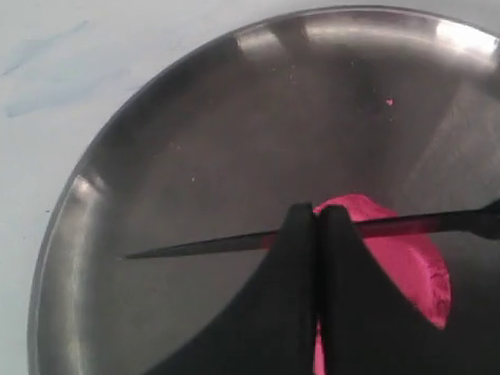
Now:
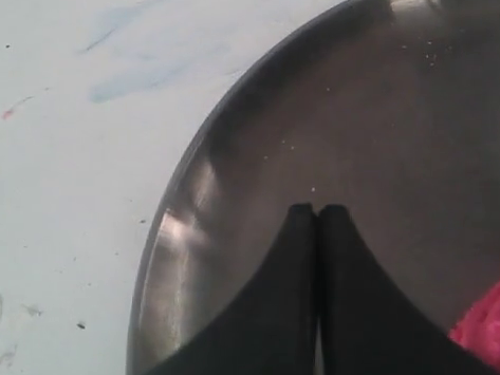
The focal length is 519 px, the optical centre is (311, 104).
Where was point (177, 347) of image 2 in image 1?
[71, 304]
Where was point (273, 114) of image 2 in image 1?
[163, 121]
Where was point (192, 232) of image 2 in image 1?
[90, 216]
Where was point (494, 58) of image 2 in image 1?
[340, 78]
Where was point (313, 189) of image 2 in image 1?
[193, 179]
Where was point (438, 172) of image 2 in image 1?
[291, 162]
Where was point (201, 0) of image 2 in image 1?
[110, 33]
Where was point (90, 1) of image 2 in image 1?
[10, 33]
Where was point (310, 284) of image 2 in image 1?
on the gripper
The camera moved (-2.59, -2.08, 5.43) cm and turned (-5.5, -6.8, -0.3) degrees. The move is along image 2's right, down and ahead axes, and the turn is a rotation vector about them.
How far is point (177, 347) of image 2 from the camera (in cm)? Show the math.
In image 1: (71, 304)
Lens distortion: small
Corrected for the turn = (71, 304) rotated by (5.5, 6.8, 0.3) degrees = (147, 240)
Parallax in y = 240 - 347 = -107 px
Pixels from centre = 240 - 104 = 136 px
Depth = (focal length * move down - pixels from centre * move ahead) / parallax = (519 * (-2.08) - 136 * 5.43) / (-107) = (-1079.52 - 738.48) / (-107) = -1818 / (-107) = 17.0 cm
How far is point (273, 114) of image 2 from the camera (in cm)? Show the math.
In image 1: (163, 121)
Lens distortion: small
Corrected for the turn = (163, 121) rotated by (5.5, 6.8, 0.3) degrees = (228, 71)
Parallax in x = 228 - 273 = -45 px
Pixels from centre = 228 - 311 = -83 px
Depth = (focal length * move right - pixels from centre * move ahead) / parallax = (519 * (-2.59) - (-83) * 5.43) / (-45) = (-1344.21 - (-450.69)) / (-45) = -893.52 / (-45) = 19.9 cm
